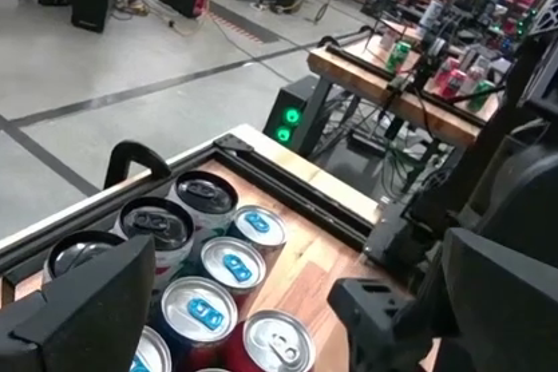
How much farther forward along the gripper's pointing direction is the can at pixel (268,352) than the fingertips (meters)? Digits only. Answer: 0.140
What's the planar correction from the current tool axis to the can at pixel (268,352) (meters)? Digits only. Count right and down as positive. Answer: 0.002, 0.155
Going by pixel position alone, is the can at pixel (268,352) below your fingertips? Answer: yes
